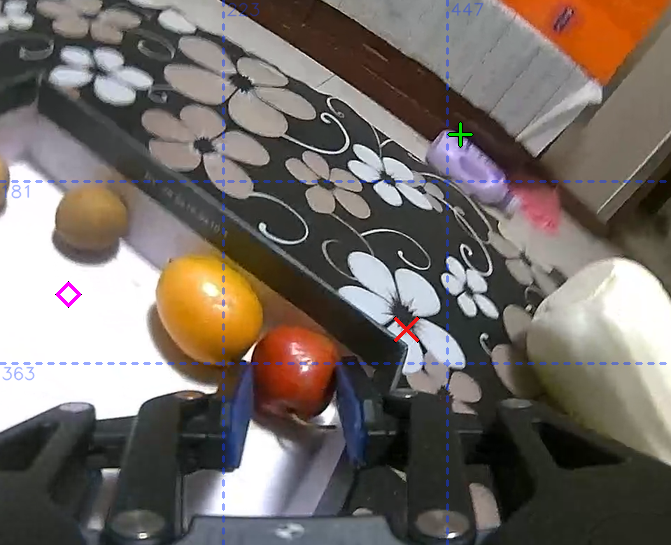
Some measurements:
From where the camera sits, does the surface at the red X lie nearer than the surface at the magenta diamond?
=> No.
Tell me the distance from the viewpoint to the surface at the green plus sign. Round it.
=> 61 in.
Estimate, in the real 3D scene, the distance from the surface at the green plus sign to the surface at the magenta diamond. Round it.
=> 60 in.
